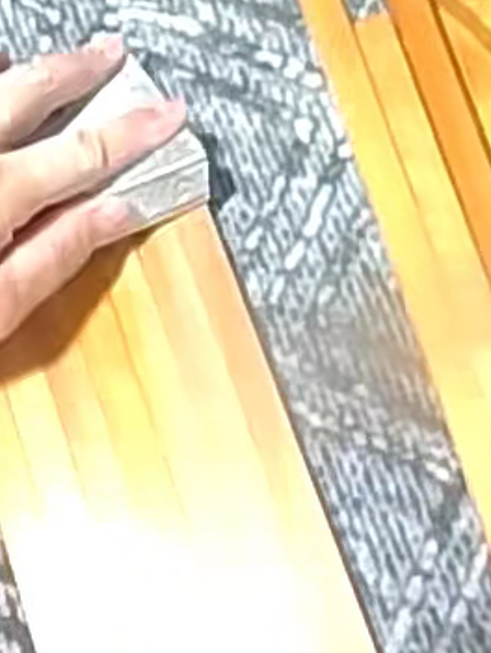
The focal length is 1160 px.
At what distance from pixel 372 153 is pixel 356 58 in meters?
0.04

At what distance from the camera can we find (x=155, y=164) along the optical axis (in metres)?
0.43

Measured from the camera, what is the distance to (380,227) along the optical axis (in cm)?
45.2

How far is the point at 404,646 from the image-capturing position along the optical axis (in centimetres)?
39.4

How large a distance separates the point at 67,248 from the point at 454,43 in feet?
0.57

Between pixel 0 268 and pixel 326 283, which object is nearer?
pixel 0 268

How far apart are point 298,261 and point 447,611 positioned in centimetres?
14.5

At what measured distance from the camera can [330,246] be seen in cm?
45.3

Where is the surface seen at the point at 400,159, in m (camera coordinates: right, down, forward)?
(0.061, -0.066, 0.456)

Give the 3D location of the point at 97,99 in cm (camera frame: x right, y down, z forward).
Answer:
(-5.3, -8.2, 43.4)

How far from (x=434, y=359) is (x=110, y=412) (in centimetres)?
12.1

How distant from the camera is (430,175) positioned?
1.478 feet

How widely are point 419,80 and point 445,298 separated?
0.09m

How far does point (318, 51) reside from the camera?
0.48m

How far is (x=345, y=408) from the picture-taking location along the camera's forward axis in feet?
1.40

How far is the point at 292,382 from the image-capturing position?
43.4 cm

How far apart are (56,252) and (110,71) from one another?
0.08 meters

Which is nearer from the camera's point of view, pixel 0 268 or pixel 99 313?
pixel 0 268

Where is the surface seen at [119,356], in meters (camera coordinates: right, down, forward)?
(-0.046, 0.011, 0.436)

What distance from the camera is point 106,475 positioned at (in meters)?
0.43
